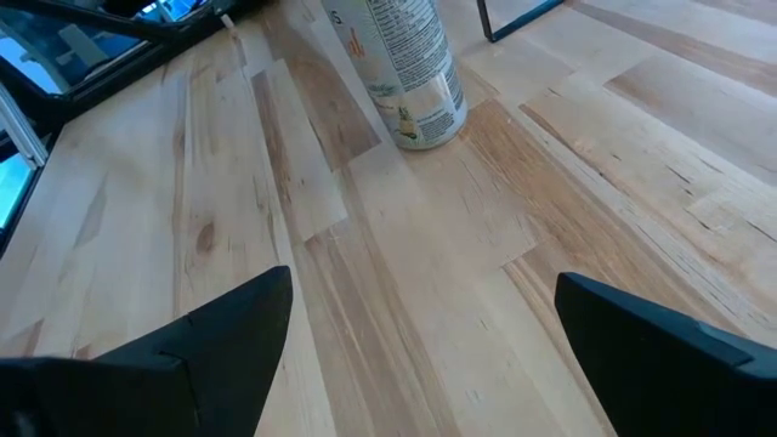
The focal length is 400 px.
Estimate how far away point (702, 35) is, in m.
0.237
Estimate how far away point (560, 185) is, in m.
0.212
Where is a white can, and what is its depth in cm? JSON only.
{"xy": [390, 29], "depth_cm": 20.1}
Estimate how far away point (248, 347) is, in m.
0.076
